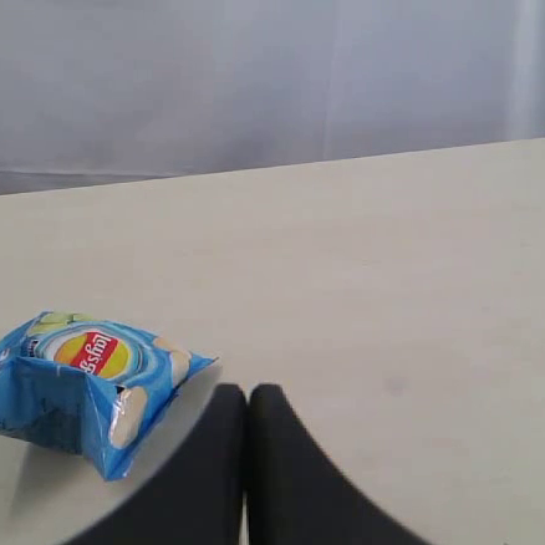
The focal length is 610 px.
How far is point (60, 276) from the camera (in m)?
0.523
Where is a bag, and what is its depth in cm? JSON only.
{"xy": [72, 387], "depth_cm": 30.4}
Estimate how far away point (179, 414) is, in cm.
36.9
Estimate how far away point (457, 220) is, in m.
0.541
